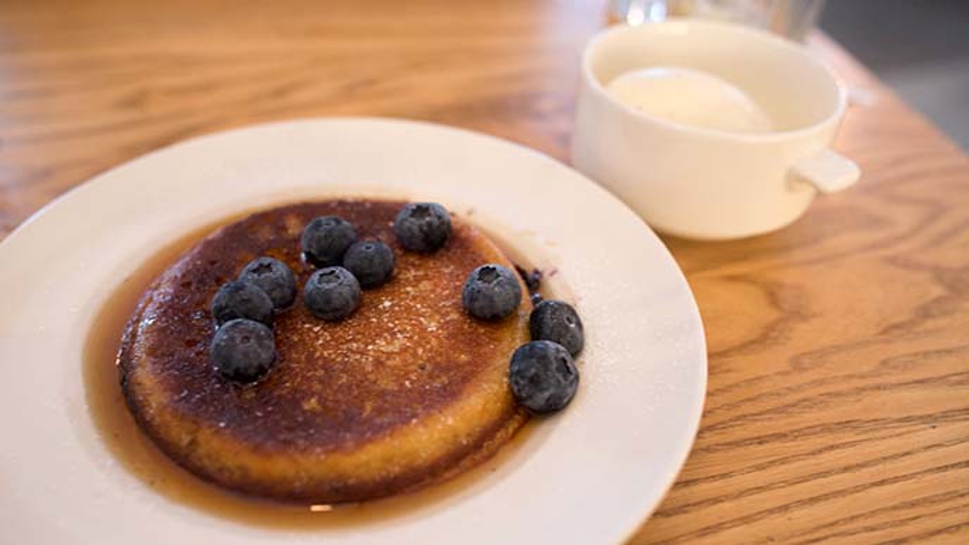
Prompt: The white ceramic cup at 702,155 width, in inches?
Response: Approximately 4.0in

Prompt: Could a parallel gripper set to 2in close around the blueberry at 542,376? Yes or no?
Response: Yes

Prompt: What's the depth of the blueberry at 542,376 in this frame, in inches?
Response: Approximately 11.2in

Prompt: Is the pancake at 327,372's width under 6in? Yes or no?
Response: Yes

Prompt: Give the depth of the cup handle at 827,171 relative to the camera. Measure in inches.
Response: Approximately 13.5in

Prompt: What distance is the pancake at 327,372 from the camera at, in inches?
Response: Approximately 11.7in

Prompt: Using depth, how far is the pancake at 327,372 from the blueberry at 542,376, in inches?
Response: Approximately 2.5in

